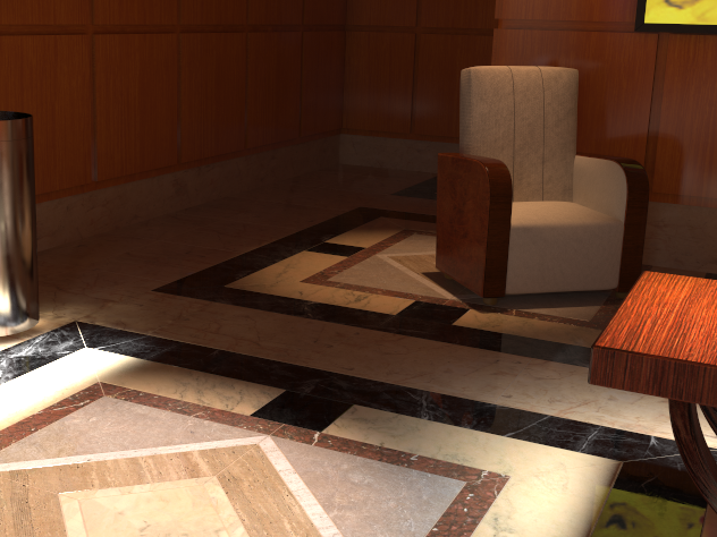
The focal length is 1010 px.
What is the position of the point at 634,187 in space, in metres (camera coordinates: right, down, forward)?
(1.15, -0.34, 4.32)

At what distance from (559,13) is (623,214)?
3.97 feet

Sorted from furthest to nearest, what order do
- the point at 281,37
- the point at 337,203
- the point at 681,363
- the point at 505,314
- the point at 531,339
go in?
the point at 281,37 → the point at 337,203 → the point at 505,314 → the point at 531,339 → the point at 681,363

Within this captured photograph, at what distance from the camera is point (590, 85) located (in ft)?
16.4

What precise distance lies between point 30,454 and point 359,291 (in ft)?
6.51

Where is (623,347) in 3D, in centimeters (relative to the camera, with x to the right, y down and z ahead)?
(53, 16, 209)

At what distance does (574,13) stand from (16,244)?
9.55ft

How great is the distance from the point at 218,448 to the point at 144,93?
3.12 metres

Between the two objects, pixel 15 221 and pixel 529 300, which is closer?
pixel 15 221

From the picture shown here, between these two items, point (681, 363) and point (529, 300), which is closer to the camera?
point (681, 363)

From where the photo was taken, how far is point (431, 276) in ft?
15.4

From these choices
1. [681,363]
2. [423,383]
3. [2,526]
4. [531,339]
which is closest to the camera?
[681,363]

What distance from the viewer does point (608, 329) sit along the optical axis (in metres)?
2.21

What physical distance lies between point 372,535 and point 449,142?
555 centimetres

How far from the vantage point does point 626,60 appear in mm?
4903

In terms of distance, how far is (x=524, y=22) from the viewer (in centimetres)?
507

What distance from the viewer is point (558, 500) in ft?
8.49

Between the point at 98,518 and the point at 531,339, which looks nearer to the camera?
the point at 98,518

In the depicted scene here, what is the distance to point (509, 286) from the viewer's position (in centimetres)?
425

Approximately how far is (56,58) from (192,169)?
1.46 meters

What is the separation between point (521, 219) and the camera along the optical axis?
4231 mm

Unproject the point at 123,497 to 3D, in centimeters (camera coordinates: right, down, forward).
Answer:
(-58, 57, 246)

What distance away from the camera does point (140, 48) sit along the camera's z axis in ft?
17.5
